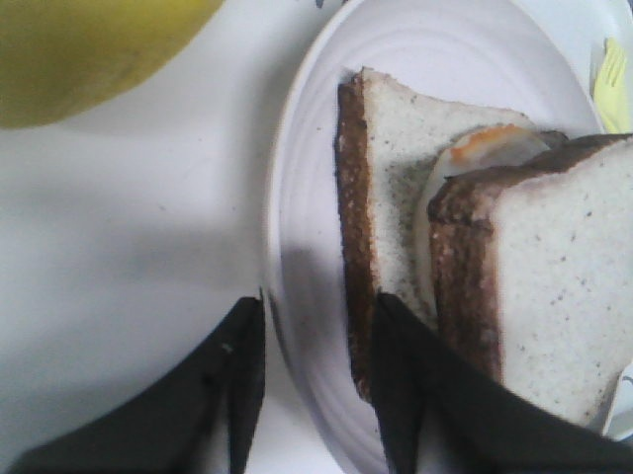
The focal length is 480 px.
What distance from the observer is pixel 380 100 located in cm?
16.4

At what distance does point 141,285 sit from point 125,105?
5.0 centimetres

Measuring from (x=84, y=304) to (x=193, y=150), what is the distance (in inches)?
2.06

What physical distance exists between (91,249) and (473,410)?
0.100 m

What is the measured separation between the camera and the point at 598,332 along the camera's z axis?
0.185m

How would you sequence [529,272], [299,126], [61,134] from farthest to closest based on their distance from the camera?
[299,126]
[529,272]
[61,134]

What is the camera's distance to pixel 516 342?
0.478 ft

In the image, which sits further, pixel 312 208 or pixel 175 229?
pixel 312 208

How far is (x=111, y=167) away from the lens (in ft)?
0.432

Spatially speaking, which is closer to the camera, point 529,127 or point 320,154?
point 320,154

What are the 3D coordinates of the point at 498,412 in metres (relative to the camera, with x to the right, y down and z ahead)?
(0.026, 0.028, 0.070)

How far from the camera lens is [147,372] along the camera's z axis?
13.1cm

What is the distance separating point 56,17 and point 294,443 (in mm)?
133

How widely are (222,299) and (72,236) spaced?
0.045 m

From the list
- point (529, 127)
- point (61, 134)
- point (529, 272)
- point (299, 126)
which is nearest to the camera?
point (61, 134)

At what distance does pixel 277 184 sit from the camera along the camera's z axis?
0.140 metres

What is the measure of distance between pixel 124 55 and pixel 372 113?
3.40 inches

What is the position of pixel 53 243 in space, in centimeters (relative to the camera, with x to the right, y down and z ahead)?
(-6.5, 0.7, 12.2)

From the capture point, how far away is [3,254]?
0.377 feet

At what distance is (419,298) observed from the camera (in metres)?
0.163

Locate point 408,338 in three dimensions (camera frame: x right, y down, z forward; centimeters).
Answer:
(1.8, 2.4, 9.5)

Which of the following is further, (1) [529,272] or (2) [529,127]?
(2) [529,127]

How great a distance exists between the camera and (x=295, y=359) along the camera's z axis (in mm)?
136
